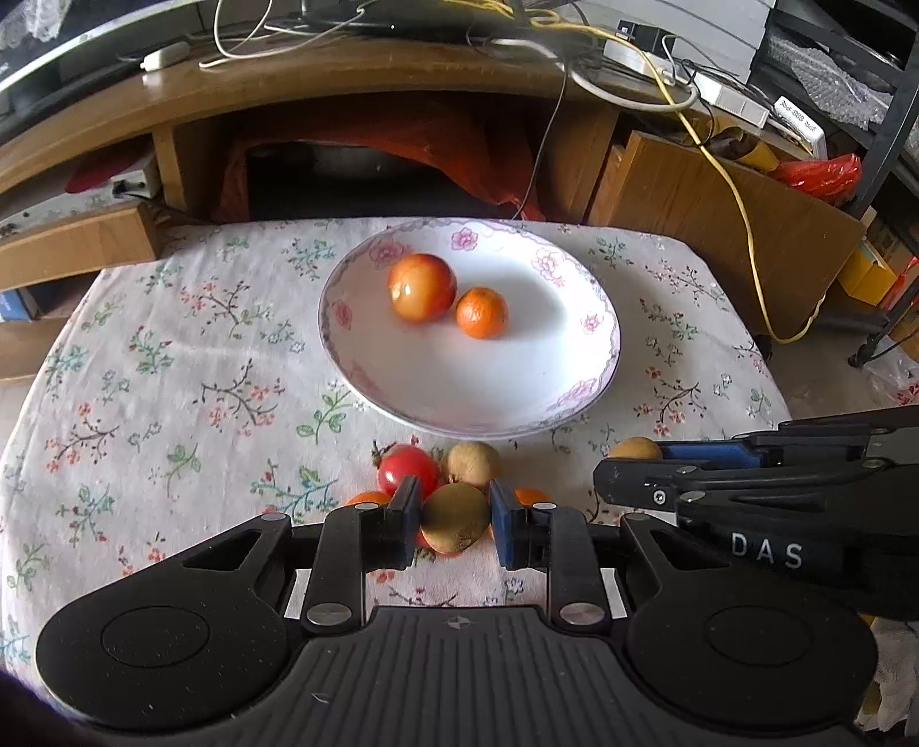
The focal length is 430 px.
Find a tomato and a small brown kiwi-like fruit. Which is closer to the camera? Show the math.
Tomato: pixel (403, 460), depth ≈ 20.5 cm
Small brown kiwi-like fruit: pixel (636, 447), depth ≈ 16.6 cm
Comparison: 16.6 < 20.5
Answer: small brown kiwi-like fruit
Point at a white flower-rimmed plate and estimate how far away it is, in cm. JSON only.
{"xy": [445, 382], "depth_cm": 25.2}
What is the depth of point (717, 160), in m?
0.311
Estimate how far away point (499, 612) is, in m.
0.062
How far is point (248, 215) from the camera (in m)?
0.360
